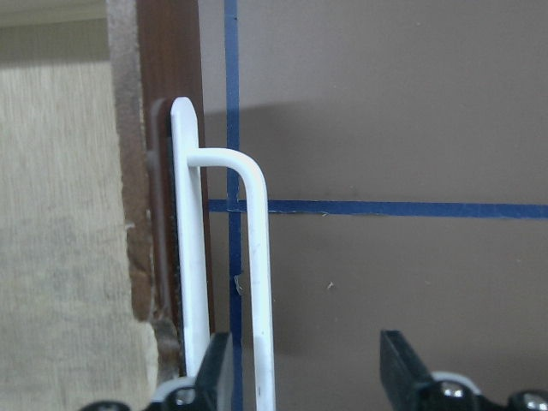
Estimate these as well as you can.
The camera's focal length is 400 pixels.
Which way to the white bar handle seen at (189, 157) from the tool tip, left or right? left
